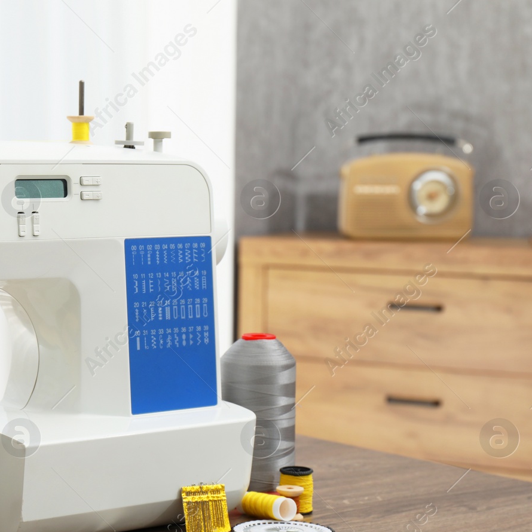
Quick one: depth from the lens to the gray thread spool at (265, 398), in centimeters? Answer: ~135.7 cm.
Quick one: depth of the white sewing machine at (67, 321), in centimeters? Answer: ~129.6 cm.
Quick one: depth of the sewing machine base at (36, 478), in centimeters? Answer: ~120.8 cm.
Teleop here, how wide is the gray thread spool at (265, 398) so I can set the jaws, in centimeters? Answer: ~6.2 cm.
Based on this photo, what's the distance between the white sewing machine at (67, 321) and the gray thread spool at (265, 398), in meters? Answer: ~0.197 m.
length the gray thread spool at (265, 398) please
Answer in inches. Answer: ~5.5 in.
